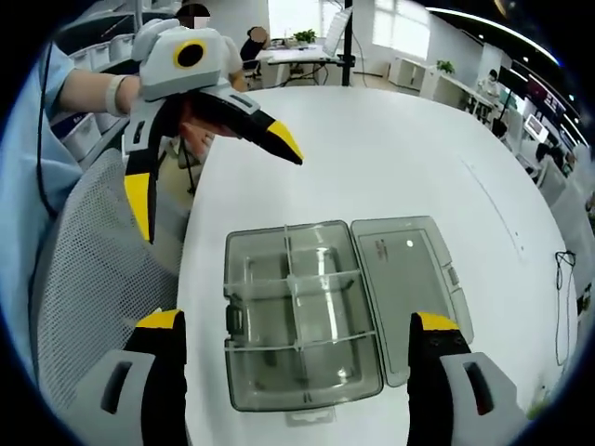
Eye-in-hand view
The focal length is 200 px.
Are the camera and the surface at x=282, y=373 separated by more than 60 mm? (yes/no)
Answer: yes
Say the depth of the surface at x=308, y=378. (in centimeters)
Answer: 14.1 cm or so.
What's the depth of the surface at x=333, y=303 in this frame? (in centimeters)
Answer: The depth is 18.3 cm.
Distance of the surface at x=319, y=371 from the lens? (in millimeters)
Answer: Approximately 145 mm.
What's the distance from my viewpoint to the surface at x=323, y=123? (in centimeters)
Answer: Its depth is about 38.6 cm.
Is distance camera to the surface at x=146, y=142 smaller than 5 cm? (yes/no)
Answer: no
